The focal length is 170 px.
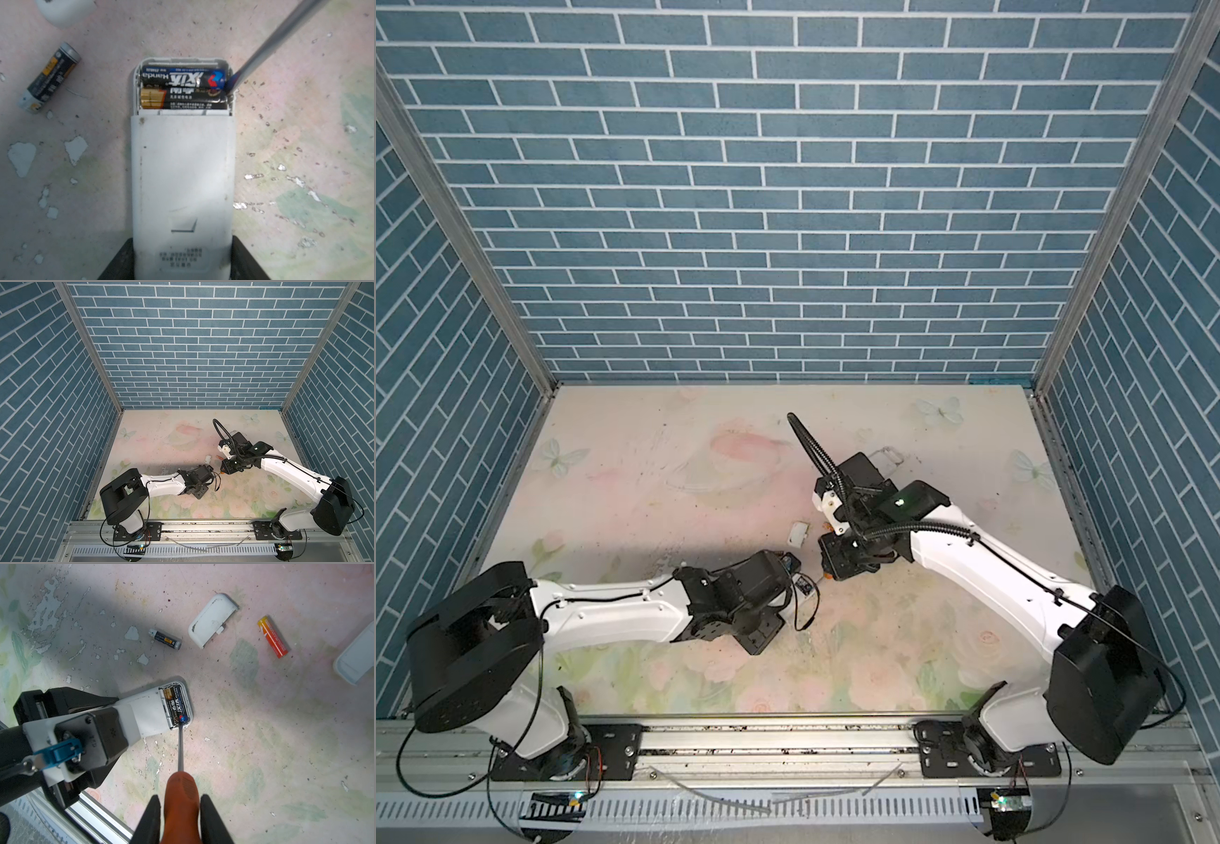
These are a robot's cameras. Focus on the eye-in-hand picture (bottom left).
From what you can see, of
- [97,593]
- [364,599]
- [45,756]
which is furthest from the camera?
[97,593]

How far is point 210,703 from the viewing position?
0.21 meters

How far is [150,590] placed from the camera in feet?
0.69

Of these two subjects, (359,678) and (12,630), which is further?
(12,630)

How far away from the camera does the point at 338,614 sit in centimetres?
17.4

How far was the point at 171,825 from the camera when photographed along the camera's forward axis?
6.9cm

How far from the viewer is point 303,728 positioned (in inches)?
7.42

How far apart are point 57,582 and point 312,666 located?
352 millimetres

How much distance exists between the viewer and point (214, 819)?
2.90 inches

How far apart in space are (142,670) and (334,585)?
21.8cm

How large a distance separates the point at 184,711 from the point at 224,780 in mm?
96

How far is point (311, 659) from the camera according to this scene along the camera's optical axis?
0.18 metres

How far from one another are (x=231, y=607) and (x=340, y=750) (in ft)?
0.60

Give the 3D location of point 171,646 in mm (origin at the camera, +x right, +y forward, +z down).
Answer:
(-20, 204, -66)

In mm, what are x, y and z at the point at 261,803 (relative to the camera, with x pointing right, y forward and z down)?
(90, 205, 114)

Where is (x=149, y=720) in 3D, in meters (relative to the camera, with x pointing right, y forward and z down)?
(-0.048, 0.211, 0.020)

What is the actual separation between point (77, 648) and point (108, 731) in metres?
0.21

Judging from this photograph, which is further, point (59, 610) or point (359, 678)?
point (59, 610)

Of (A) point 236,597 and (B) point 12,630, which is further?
(B) point 12,630

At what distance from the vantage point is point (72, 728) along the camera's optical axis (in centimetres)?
9.4

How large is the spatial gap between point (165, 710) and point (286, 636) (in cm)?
15.4

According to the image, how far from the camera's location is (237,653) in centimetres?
19.6

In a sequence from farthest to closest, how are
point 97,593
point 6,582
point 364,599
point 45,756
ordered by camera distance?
point 6,582 > point 97,593 > point 364,599 > point 45,756
